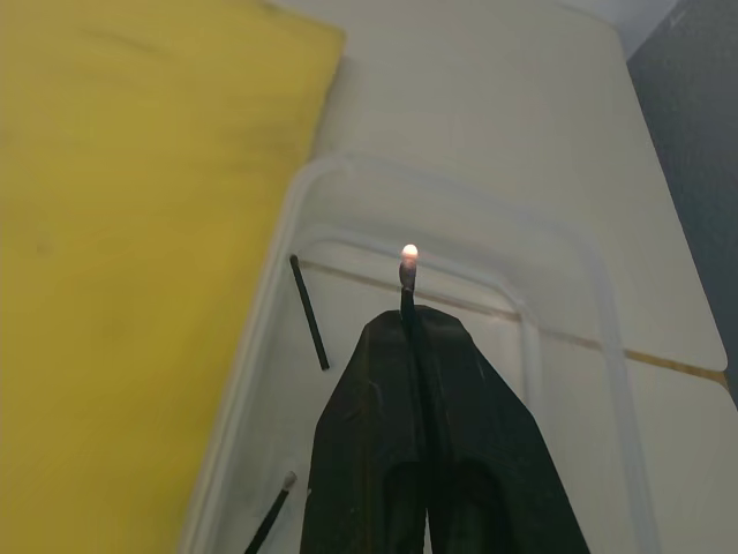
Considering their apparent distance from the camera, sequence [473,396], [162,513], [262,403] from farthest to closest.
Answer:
1. [262,403]
2. [162,513]
3. [473,396]

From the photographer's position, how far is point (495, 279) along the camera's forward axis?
0.746 ft

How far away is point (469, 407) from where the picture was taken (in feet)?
0.216

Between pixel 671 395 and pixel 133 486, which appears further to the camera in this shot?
pixel 671 395

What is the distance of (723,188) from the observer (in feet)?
1.137

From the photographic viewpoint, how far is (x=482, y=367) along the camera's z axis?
0.074 m

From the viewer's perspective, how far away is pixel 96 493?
13.2 cm

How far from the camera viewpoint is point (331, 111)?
26.4 cm

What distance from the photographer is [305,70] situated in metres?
0.254

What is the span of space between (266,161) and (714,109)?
0.379m

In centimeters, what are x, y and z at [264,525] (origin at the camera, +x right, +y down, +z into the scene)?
(-3.4, 8.2, 14.3)

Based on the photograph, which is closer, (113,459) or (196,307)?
(113,459)

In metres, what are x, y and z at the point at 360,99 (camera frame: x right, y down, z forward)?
(-0.006, -0.106, 0.277)

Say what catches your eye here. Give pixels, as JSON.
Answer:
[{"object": "match", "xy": [406, 278]}, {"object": "clear tray", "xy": [484, 278]}]

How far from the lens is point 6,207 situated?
0.545ft

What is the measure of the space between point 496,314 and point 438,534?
0.540ft

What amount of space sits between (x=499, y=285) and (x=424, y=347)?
15.9 centimetres

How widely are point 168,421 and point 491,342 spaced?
0.141 m
